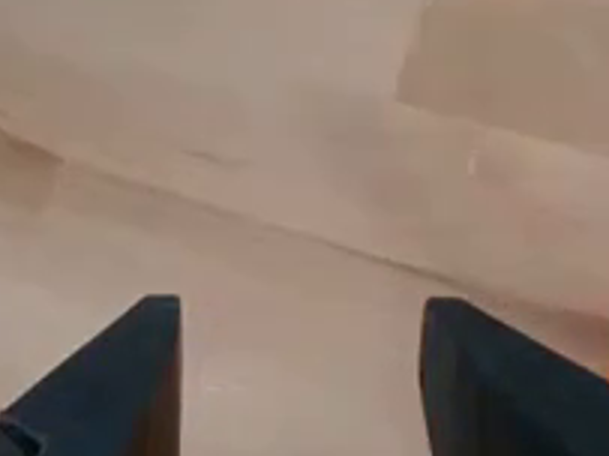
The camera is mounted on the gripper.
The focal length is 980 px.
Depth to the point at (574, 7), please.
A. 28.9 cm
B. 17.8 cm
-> A.
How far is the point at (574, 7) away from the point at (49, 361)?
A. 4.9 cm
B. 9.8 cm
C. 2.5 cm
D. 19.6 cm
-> D.
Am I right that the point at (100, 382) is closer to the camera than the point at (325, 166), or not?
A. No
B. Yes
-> B.
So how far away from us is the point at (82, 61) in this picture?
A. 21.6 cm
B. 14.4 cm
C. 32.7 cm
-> C.
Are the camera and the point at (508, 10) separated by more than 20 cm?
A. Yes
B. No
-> A.
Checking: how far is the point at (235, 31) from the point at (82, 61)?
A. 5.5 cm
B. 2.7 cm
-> A.
